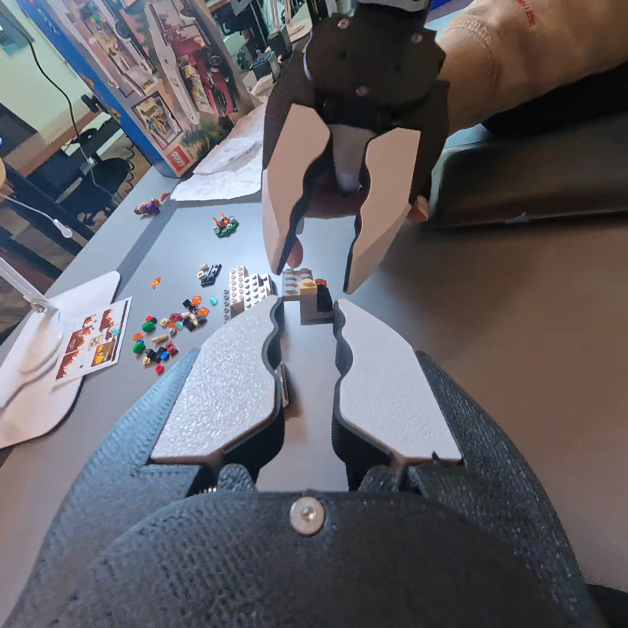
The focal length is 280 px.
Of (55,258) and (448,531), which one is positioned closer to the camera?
(448,531)

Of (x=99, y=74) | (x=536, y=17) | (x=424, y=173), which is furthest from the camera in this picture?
(x=99, y=74)

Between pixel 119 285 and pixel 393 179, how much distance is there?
0.385 meters

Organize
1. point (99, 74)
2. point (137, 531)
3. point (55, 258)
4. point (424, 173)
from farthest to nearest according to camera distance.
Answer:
point (55, 258)
point (99, 74)
point (424, 173)
point (137, 531)

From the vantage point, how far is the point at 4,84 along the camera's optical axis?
334.8 centimetres

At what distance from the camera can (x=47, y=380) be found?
31.0cm

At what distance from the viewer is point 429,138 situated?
15.5 centimetres

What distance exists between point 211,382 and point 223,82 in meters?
0.636

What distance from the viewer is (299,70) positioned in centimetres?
16.2

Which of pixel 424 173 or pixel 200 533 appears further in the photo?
pixel 424 173

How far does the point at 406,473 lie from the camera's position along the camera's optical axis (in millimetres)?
62

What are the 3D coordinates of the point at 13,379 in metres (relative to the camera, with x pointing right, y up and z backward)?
(-0.358, -0.079, -0.330)

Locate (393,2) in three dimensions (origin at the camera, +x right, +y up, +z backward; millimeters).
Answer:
(41, 162, -154)

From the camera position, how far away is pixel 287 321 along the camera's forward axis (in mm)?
246

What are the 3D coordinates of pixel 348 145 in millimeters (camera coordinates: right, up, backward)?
(21, 105, -181)

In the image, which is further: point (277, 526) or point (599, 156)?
point (599, 156)

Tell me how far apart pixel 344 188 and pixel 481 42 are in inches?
5.43

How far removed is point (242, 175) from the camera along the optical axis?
419 millimetres

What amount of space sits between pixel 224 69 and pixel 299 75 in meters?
0.492

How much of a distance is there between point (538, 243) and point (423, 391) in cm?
19.4

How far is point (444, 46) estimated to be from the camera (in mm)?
208

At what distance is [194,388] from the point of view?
0.079m

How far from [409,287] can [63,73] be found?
5751mm
